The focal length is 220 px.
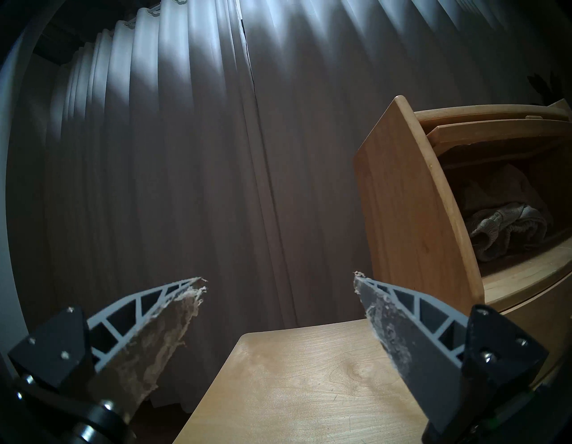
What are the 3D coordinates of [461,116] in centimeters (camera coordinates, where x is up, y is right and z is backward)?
(12.9, 22.1, -22.9)

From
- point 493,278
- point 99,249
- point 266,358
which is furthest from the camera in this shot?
point 99,249

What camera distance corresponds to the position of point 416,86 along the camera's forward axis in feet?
3.191

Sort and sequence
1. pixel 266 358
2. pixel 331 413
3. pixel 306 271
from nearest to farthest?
pixel 331 413, pixel 266 358, pixel 306 271

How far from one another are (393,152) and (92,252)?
1.578 meters

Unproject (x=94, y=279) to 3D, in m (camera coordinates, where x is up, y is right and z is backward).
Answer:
(-0.350, -1.129, -1.137)

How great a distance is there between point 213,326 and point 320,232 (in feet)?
2.353

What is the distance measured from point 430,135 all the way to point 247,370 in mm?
479

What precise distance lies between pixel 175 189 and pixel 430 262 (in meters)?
1.143

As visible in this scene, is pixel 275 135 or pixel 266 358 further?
pixel 275 135

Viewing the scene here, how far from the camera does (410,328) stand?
66 mm

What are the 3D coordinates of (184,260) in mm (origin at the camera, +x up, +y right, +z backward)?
(-200, -501, -1076)

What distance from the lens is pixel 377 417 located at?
23.1 centimetres

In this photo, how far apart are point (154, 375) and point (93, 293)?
1582 millimetres

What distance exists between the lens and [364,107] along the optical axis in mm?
1021

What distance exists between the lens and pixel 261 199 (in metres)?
1.060

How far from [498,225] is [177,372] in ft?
4.815

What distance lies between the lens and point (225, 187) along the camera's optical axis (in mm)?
1078

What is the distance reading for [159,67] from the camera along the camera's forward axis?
1152 millimetres

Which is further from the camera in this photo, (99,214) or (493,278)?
(99,214)

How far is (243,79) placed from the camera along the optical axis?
1091mm

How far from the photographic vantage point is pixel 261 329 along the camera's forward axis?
1041mm

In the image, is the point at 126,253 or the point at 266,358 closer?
the point at 266,358
